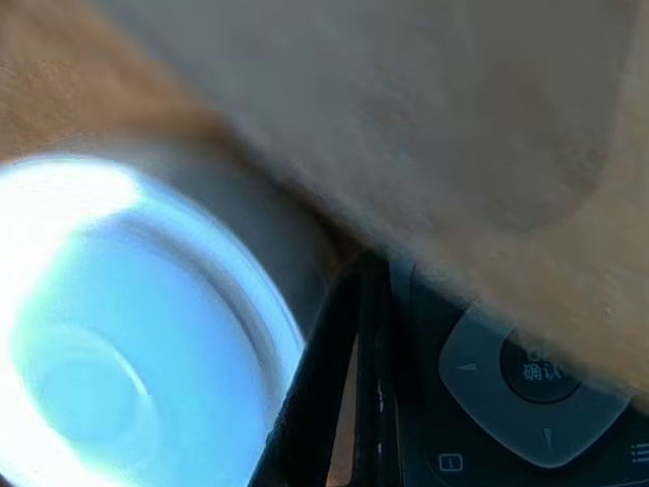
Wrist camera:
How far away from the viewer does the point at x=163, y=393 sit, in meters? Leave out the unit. 0.138
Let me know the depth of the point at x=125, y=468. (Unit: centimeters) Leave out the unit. 14.5
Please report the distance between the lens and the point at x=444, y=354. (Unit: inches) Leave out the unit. 3.3
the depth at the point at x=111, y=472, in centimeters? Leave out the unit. 14.6
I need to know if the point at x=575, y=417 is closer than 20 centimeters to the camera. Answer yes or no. Yes
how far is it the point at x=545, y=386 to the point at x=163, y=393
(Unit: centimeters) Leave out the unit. 8.2
